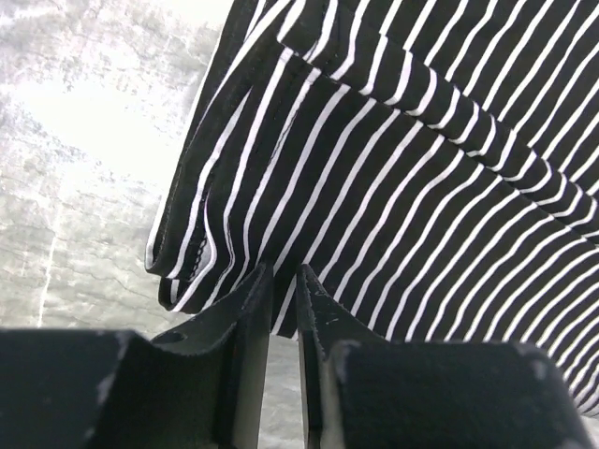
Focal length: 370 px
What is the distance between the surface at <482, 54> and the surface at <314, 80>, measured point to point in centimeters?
Around 6.1 centimetres.
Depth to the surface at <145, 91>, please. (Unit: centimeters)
Around 11.9 centimetres.
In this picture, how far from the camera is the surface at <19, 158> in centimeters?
Around 12.2 centimetres.
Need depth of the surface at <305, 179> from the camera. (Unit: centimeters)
Around 13.5 centimetres.
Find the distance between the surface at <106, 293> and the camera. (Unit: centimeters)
Around 14.8 centimetres.
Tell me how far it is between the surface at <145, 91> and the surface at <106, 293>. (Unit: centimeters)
Around 8.2 centimetres.
